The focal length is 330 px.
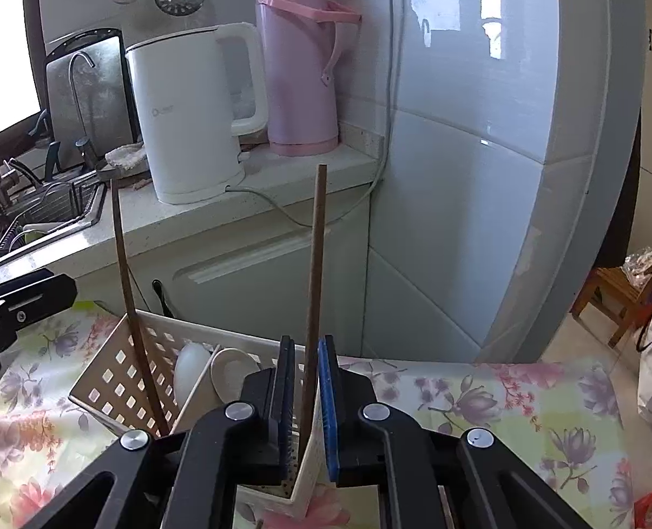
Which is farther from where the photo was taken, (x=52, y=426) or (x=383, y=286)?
(x=383, y=286)

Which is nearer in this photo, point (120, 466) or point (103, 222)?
point (120, 466)

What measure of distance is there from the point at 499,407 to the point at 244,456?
0.316 meters

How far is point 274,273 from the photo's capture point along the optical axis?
1.998 ft

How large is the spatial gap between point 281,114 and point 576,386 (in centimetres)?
60.5

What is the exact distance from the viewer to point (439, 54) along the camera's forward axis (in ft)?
1.172

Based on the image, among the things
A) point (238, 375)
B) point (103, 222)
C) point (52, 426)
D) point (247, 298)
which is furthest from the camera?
point (247, 298)

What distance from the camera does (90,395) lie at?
165 millimetres

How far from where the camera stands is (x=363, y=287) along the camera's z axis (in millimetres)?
768

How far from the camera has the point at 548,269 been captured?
46.6 cm

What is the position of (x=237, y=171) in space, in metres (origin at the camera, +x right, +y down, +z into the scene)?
(-0.134, -0.143, 0.486)

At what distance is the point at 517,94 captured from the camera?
28.9cm

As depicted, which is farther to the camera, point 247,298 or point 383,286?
point 383,286

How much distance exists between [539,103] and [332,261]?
1.580 feet

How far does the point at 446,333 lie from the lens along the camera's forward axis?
21.85 inches

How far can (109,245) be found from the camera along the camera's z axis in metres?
0.397

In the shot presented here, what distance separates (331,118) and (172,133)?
0.294m

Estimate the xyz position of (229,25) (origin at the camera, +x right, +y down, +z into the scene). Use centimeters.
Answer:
(-12.5, -32.7, 35.4)

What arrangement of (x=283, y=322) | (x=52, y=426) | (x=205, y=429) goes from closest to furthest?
(x=205, y=429) < (x=52, y=426) < (x=283, y=322)

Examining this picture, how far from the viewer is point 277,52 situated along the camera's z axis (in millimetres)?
469

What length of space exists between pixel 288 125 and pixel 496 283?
424 millimetres

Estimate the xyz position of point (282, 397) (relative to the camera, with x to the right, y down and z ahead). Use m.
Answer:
(-0.012, 0.037, 0.087)

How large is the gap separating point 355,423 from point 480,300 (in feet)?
1.447
